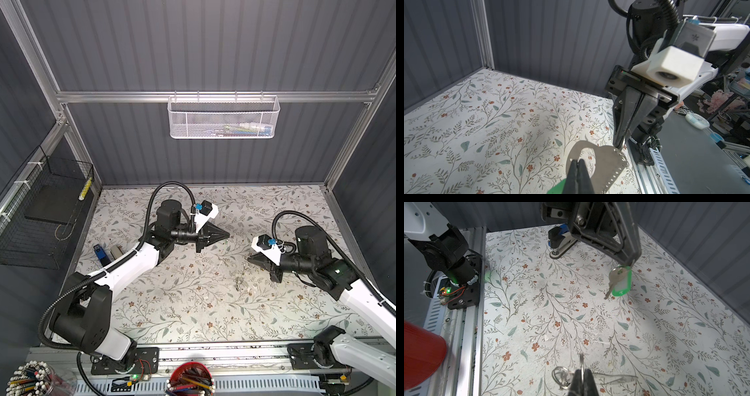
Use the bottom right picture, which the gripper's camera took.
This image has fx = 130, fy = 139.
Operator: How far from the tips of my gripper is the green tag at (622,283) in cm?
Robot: 8.2 cm.
